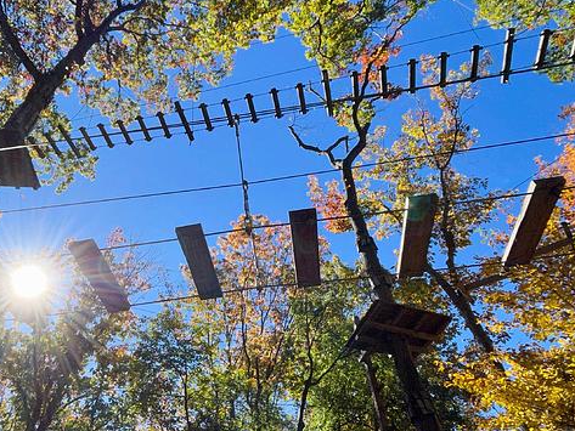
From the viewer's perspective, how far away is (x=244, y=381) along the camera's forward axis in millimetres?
13375

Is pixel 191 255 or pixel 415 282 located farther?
pixel 415 282

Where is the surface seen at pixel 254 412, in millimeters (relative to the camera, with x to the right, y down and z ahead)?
(-1211, 6573, 13086)

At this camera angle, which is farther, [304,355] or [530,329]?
[304,355]

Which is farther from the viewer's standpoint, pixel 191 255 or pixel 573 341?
pixel 573 341

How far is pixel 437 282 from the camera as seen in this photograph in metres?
13.9

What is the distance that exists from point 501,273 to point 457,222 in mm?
5625

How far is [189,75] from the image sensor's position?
47.3 feet

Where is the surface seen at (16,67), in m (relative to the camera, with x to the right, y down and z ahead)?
(-9.20, -4.95, 12.82)

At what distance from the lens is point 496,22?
1226cm

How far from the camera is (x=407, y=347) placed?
7.55 metres

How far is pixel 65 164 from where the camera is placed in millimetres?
13339

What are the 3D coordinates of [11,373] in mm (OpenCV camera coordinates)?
(-9225, 5282, 11874)

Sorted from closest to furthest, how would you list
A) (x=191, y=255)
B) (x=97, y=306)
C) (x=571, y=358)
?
(x=191, y=255) < (x=571, y=358) < (x=97, y=306)

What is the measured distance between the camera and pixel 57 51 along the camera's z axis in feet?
42.3

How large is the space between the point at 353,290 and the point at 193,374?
6.90 meters

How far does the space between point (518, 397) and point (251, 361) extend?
9.41 m

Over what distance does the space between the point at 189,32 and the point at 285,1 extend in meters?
3.62

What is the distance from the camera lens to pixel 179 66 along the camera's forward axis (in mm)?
14159

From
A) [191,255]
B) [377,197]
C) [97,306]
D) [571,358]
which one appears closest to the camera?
[191,255]

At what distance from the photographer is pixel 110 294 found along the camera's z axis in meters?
5.40

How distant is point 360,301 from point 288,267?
308 cm

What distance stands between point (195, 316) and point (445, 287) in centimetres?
872
